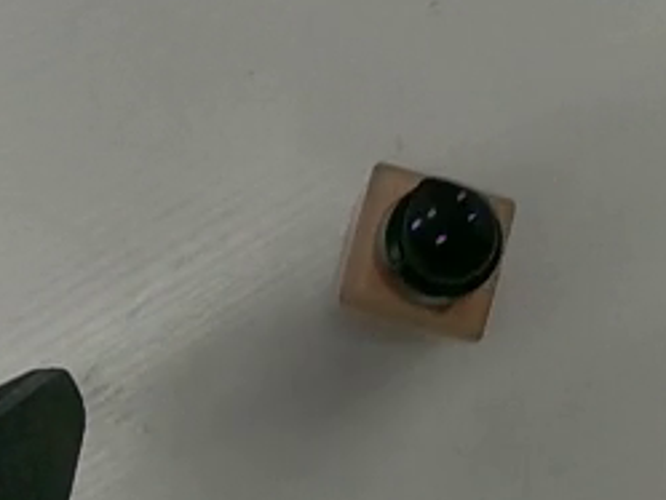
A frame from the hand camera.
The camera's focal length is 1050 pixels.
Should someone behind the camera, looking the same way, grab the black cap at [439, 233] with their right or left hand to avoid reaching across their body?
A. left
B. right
B
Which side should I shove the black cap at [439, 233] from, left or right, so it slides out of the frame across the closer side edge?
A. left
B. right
A
